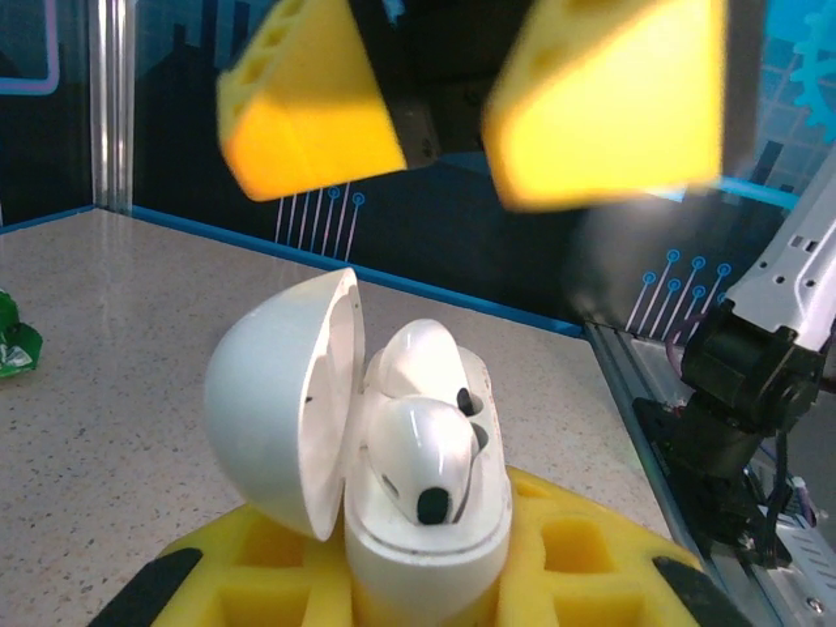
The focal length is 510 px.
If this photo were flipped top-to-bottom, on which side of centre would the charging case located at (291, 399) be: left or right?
left
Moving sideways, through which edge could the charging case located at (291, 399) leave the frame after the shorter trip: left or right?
left
